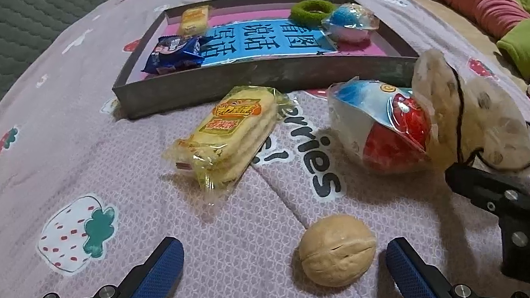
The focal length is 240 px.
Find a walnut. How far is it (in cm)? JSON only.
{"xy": [336, 250], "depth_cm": 9.4}
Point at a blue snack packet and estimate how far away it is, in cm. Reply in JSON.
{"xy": [175, 52], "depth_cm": 20.7}
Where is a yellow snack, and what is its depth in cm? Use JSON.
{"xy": [192, 19], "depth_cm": 25.9}
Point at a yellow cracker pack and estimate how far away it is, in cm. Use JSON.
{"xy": [227, 135], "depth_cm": 13.5}
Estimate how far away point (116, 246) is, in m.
0.113
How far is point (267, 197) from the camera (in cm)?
13.9
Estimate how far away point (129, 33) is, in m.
0.304
